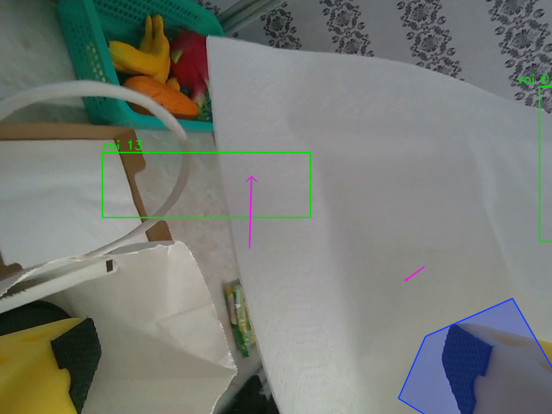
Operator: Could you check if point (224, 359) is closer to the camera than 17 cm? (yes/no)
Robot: No.
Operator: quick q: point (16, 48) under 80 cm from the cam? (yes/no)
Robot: Yes.
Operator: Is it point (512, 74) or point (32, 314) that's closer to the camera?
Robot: Point (32, 314).
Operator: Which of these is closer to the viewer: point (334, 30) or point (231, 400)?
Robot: Point (231, 400).
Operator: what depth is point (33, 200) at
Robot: 42.0 cm.
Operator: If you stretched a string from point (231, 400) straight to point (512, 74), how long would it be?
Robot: 75.5 cm.
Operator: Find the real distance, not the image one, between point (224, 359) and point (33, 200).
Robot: 33.2 cm.
